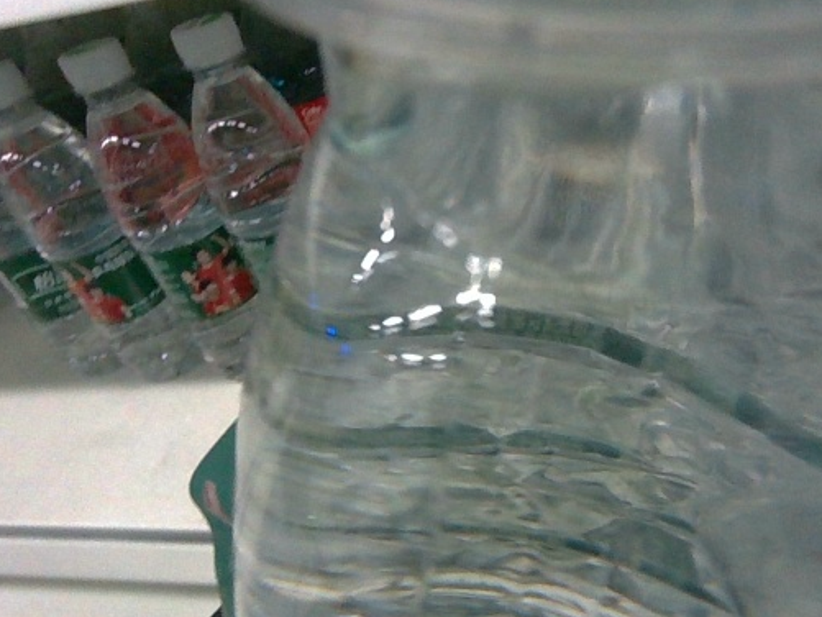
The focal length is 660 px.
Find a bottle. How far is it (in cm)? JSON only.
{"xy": [146, 163], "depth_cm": 35.6}
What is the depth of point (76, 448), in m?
0.442
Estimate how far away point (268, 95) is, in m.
0.342
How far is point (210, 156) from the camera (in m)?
0.350
